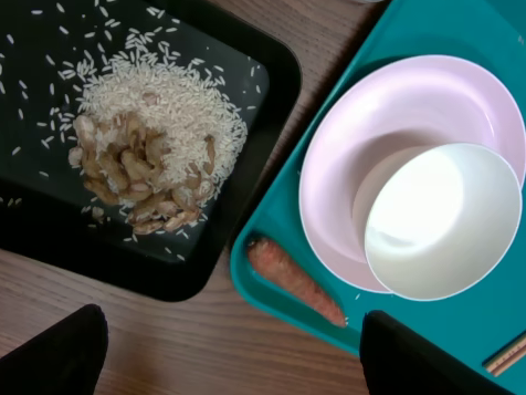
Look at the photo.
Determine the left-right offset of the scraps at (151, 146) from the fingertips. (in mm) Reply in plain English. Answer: Estimate: 53 mm left.
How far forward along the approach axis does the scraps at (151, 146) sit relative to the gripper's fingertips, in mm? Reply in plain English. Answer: Still 153 mm.
